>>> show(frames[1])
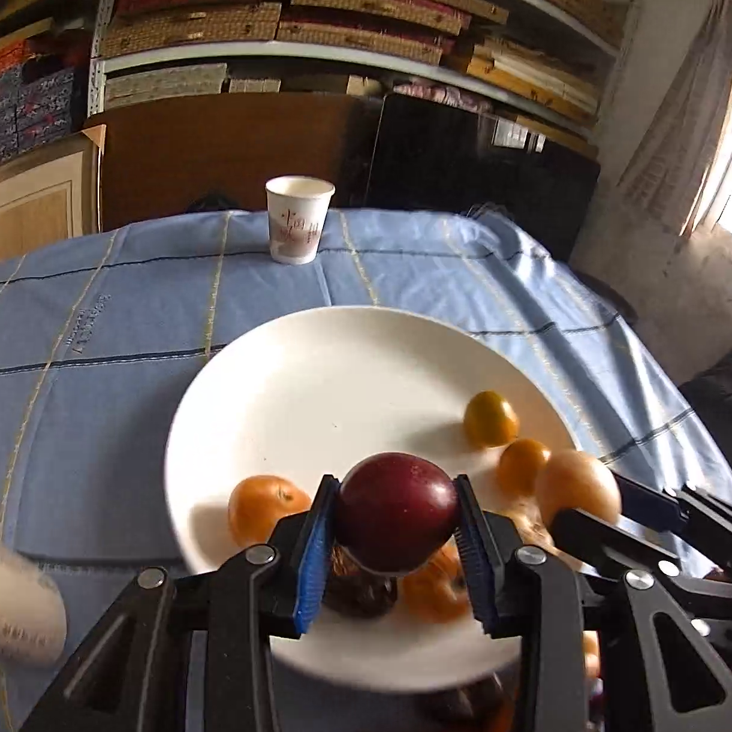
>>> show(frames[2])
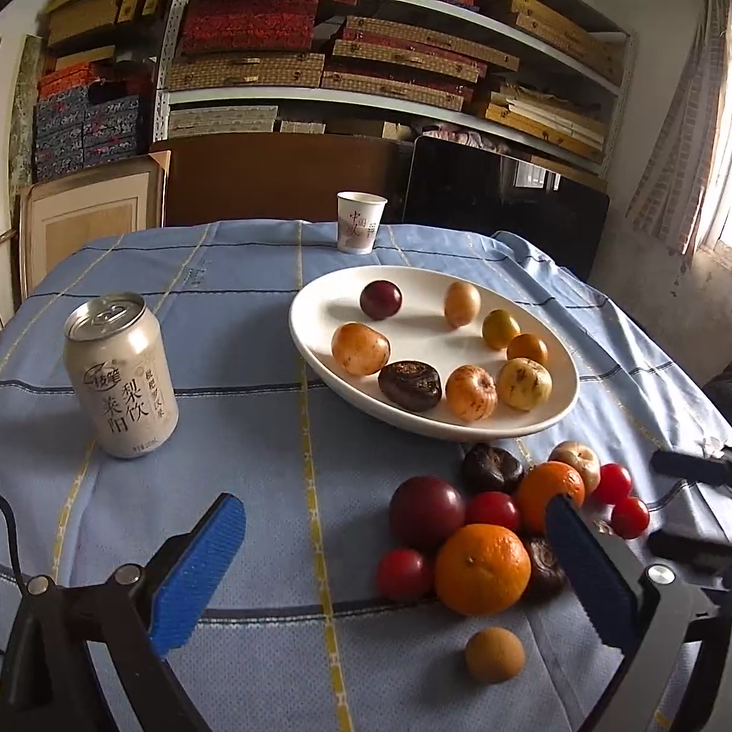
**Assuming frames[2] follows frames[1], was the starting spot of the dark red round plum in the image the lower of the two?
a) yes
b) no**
a)

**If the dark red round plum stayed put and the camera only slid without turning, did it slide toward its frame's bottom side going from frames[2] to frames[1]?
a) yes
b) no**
b)

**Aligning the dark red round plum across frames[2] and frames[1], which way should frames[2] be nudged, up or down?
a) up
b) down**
b)

